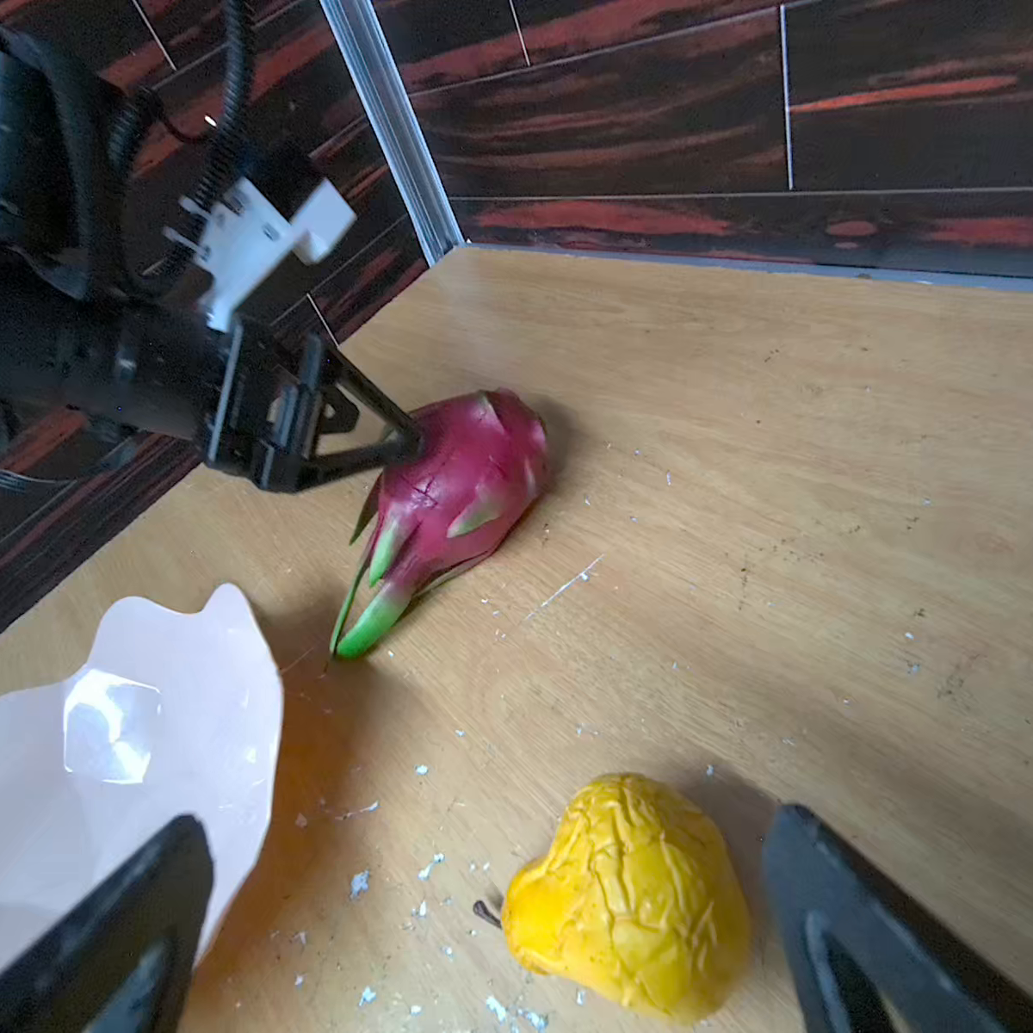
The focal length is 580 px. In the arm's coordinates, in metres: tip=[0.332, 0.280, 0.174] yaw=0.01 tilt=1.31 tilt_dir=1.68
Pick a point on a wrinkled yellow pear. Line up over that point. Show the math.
Wrinkled yellow pear: pixel (623, 916)
Where the gripper would land: (631, 994)
Gap right in the image ≈ 0.003 m
Gap up in the image ≈ 0.016 m
Image right, in the arm's axes = (cos(yaw), sin(yaw)) = (cos(0.01), sin(0.01)) = (1.000, 0.010)
Image up, in the arm's axes = (-sin(yaw), cos(yaw)) = (-0.010, 1.000)
Move = gap right × image right + gap up × image up = 0.003 × (1.000, 0.010) + 0.016 × (-0.010, 1.000) = (0.003, 0.016) m
Target = tip + move = (0.332, 0.280) + (0.003, 0.016) = (0.335, 0.296) m
Length of the move = √(0.003² + 0.016²) = 0.016 m
Already lined up (within 0.02 m)? 0.016 < 0.02, so yes
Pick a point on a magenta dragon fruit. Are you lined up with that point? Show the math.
Magenta dragon fruit: pixel (445, 504)
Where the gripper would land: (631, 994)
Gap right in the image ≈ -0.062 m
Gap up in the image ≈ 0.211 m
Image right, in the arm's axes = (cos(yaw), sin(yaw)) = (cos(0.01), sin(0.01)) = (1.000, 0.010)
Image up, in the arm's axes = (-sin(yaw), cos(yaw)) = (-0.010, 1.000)
Move = gap right × image right + gap up × image up = -0.062 × (1.000, 0.010) + 0.211 × (-0.010, 1.000) = (-0.064, 0.210) m
Target = tip + move = (0.332, 0.280) + (-0.064, 0.210) = (0.268, 0.490) m
Length of the move = √((-0.064)² + 0.210²) = 0.220 m
Lined up (within 0.02 m)? 0.220 ≥ 0.02, so no
